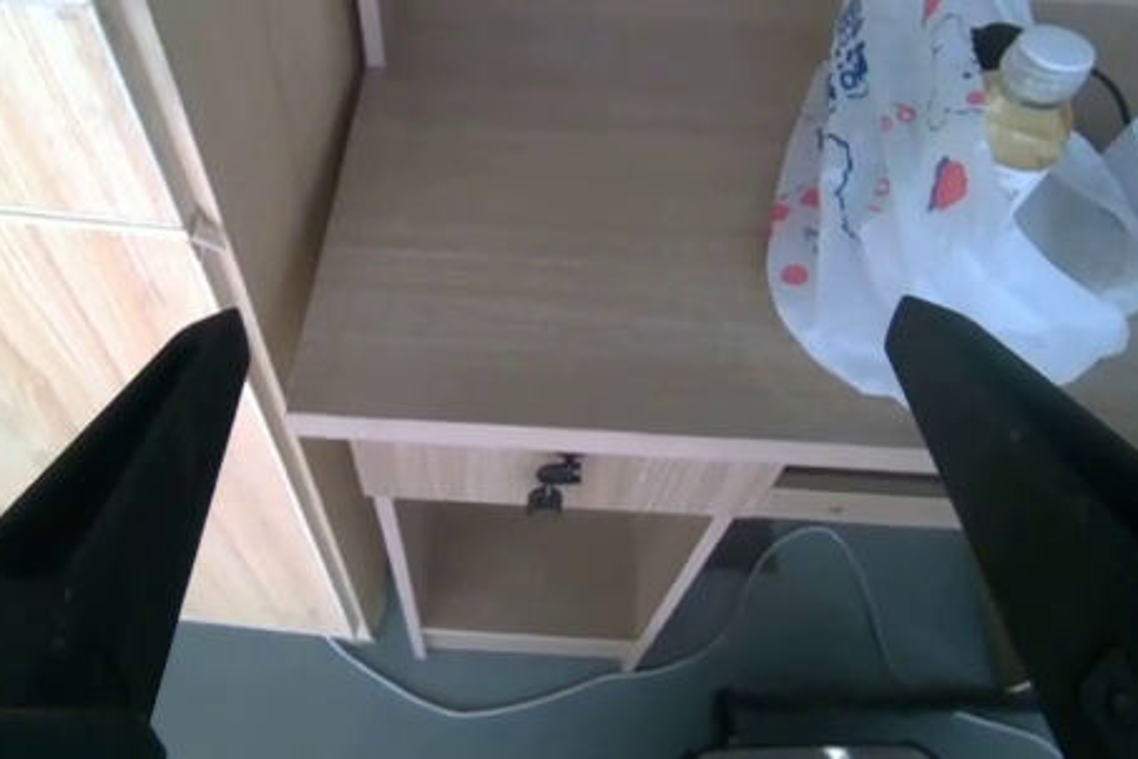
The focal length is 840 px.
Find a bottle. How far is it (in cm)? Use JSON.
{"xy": [1048, 61], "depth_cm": 39.7}
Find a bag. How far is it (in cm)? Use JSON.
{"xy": [898, 227], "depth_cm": 45.1}
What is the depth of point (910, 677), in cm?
106.3
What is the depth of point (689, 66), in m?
0.660
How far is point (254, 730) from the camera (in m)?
1.029
